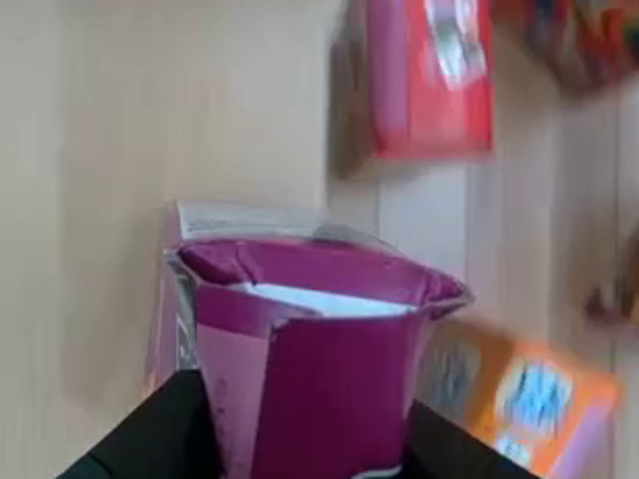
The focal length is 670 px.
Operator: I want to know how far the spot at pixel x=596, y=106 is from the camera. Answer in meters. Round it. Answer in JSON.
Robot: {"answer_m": 0.37}
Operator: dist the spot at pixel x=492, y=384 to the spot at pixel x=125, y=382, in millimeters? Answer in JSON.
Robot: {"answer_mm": 129}
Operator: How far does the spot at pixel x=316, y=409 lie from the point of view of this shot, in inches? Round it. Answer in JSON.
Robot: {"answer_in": 3}
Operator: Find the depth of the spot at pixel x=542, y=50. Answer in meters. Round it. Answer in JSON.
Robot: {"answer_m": 0.35}
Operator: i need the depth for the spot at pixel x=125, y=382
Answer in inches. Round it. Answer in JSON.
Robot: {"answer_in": 8}
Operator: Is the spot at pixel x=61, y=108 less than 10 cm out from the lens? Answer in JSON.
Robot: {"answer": false}
